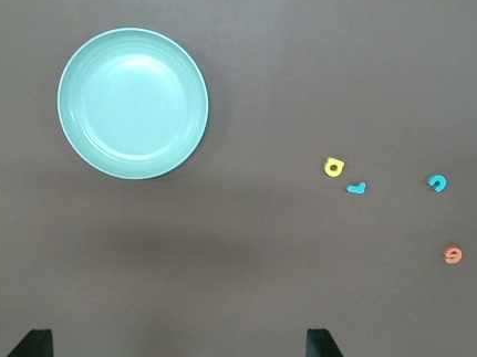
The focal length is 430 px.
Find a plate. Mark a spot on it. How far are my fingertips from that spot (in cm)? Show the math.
Where the fingertips would meet: at (181, 338), depth ~ 16.4 cm
Plate: at (132, 93), depth ~ 57.8 cm
Forward = object depth - fingertip depth = 57.8 - 16.4 = 41.4 cm
Right of the fingertips ~ -9.2 cm
Down from the fingertips ~ -17.4 cm
Distance = sqrt(forward**2 + right**2 + down**2) = sqrt(41.4**2 + (-9.2)**2 + (-17.4)**2) = 45.8 cm
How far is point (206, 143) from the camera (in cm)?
60.3
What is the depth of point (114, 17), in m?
0.56
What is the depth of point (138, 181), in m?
0.61
